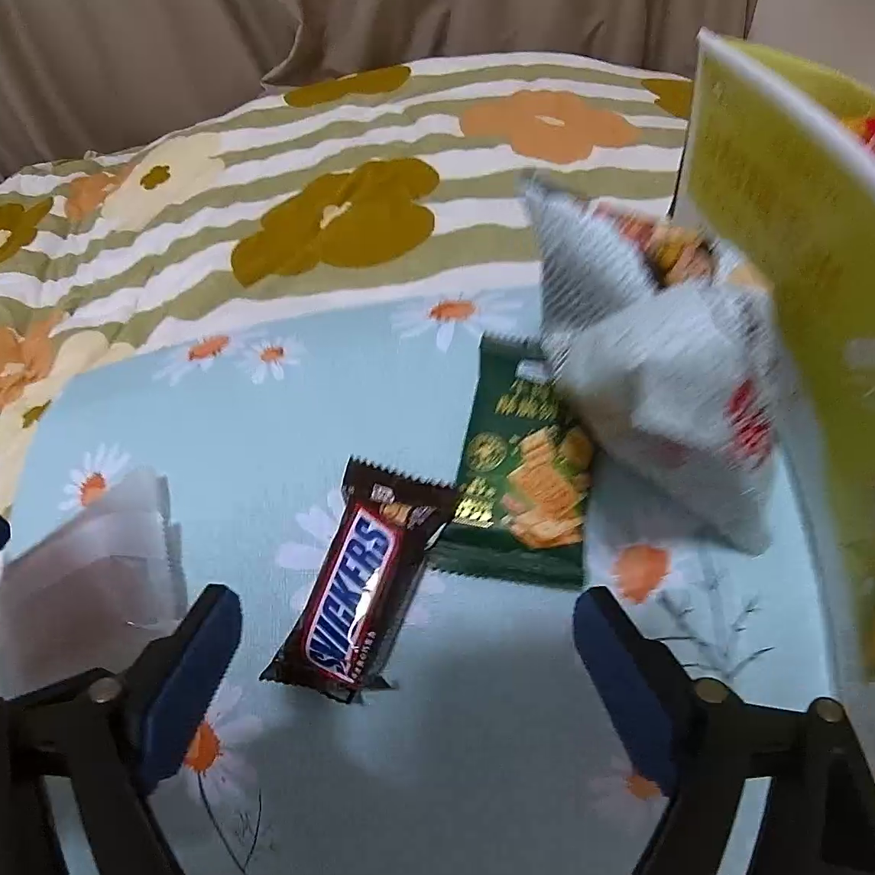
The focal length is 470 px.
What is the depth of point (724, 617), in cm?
13.2
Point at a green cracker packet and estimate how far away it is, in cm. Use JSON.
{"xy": [524, 471], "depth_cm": 15.9}
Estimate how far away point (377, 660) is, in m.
0.142
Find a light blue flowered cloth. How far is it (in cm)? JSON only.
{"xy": [469, 802], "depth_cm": 12.3}
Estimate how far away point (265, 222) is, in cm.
55.6
